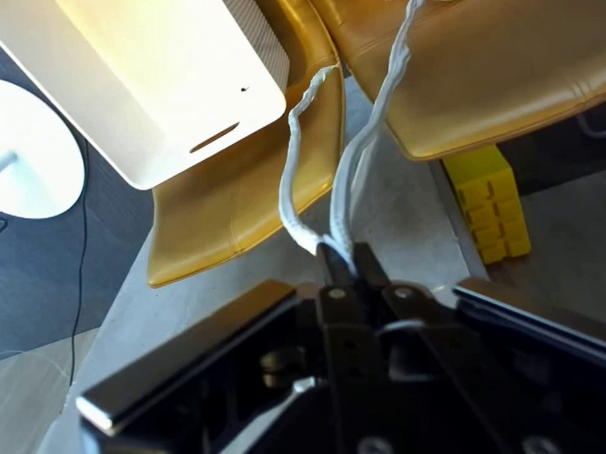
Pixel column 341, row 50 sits 71.0 cm from the camera.
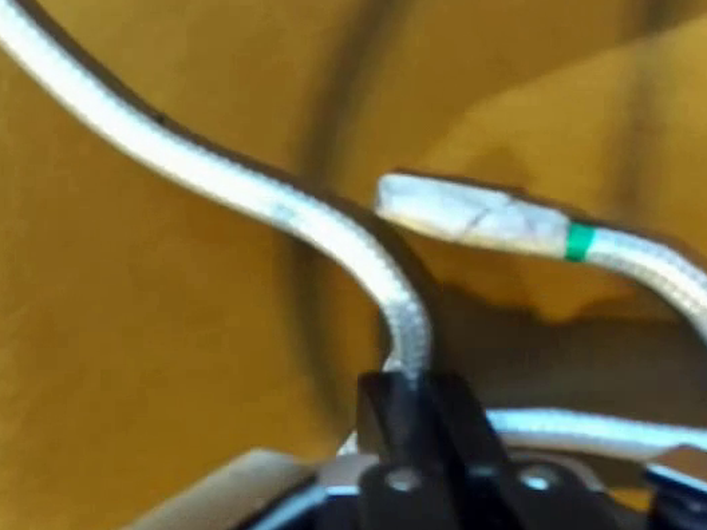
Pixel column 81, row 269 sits 17.6 cm from the camera.
